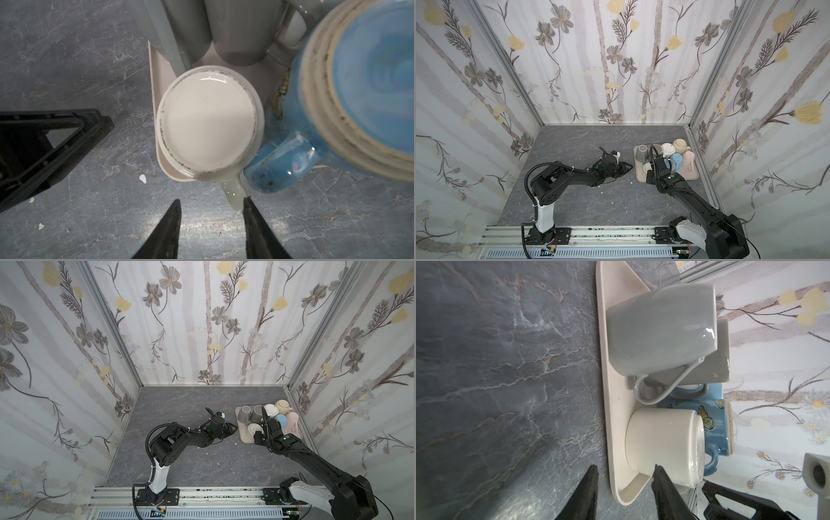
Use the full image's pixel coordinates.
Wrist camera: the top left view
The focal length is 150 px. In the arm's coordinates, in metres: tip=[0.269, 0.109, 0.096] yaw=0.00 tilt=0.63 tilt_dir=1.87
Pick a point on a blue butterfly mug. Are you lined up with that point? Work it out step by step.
Blue butterfly mug: at (358, 89)
Spot straight below the gripper: (225, 177)
Error right in the image ≈ 0.070 m
Error up in the image ≈ 0.059 m
Image right, in the arm's axes = (cos(yaw), sin(yaw)) = (cos(0.00), sin(0.00)) = (1.000, 0.000)
Image up, in the arm's axes = (-sin(yaw), cos(yaw)) = (0.000, 1.000)
Move = error right × image right + error up × image up = 0.070 × (1.000, 0.000) + 0.059 × (0.000, 1.000) = (0.070, 0.059) m
New position = tip + move = (0.269, 0.109) + (0.070, 0.059) = (0.339, 0.168) m
Distance to move = √(0.070² + 0.059²) = 0.092 m
Lined up (within 0.02 m)? 0.092 ≥ 0.02, so no
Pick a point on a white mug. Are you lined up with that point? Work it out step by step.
White mug: at (207, 122)
Spot straight below the gripper: (225, 177)
Error right in the image ≈ -0.002 m
Error up in the image ≈ 0.053 m
Image right, in the arm's axes = (cos(yaw), sin(yaw)) = (cos(0.00), sin(0.00)) = (1.000, 0.000)
Image up, in the arm's axes = (-sin(yaw), cos(yaw)) = (0.000, 1.000)
Move = error right × image right + error up × image up = -0.002 × (1.000, 0.000) + 0.053 × (0.000, 1.000) = (-0.002, 0.053) m
New position = tip + move = (0.269, 0.109) + (-0.002, 0.053) = (0.267, 0.162) m
Distance to move = √((-0.002)² + 0.053²) = 0.053 m
Lined up (within 0.02 m)? 0.053 ≥ 0.02, so no
